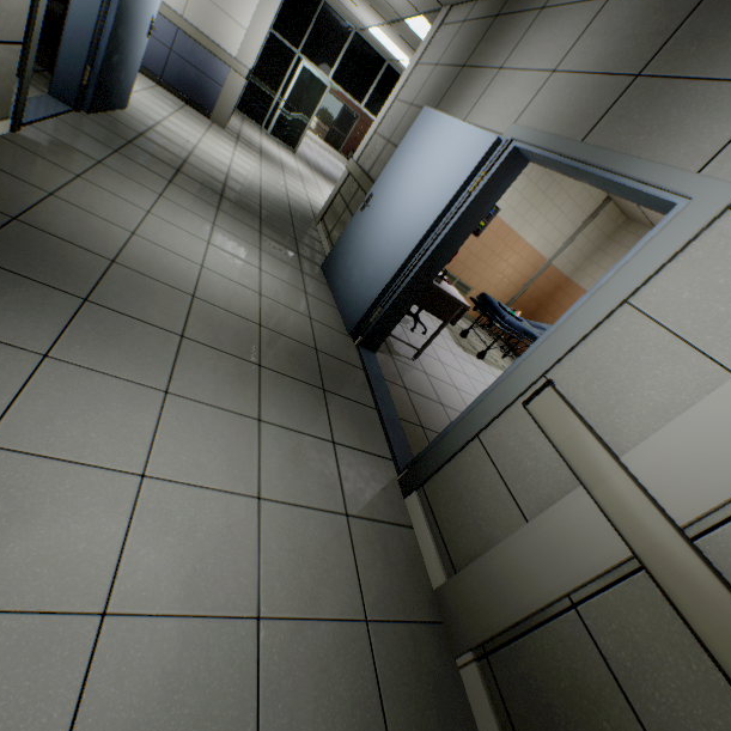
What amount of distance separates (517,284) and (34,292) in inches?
306

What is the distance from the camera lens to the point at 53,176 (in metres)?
2.72

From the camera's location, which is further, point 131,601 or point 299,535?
point 299,535

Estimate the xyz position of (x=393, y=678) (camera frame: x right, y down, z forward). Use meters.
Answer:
(0.11, 1.26, 1.54)

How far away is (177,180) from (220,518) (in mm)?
3888

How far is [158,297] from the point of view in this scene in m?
2.43

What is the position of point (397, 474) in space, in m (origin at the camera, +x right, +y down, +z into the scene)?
(0.22, 0.73, 2.57)

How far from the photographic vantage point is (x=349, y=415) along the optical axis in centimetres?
275

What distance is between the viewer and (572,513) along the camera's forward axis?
1589 millimetres

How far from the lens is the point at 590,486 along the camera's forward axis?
1.55 m

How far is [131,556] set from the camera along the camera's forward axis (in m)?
1.30

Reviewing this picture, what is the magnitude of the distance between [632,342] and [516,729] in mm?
1638

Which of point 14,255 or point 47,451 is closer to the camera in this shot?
point 47,451

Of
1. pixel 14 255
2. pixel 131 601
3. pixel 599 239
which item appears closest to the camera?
pixel 131 601

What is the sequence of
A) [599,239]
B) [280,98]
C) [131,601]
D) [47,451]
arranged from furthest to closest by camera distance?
[280,98]
[599,239]
[47,451]
[131,601]

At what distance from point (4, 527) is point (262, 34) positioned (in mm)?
8531

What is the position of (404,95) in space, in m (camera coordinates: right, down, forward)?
(0.53, -3.65, 5.16)

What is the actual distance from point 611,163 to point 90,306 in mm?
2887

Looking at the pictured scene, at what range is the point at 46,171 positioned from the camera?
2.71 meters

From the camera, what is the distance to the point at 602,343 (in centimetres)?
178

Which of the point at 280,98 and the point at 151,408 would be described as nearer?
the point at 151,408

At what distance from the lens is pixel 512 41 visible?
3.40m

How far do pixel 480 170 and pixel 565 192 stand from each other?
4.94m
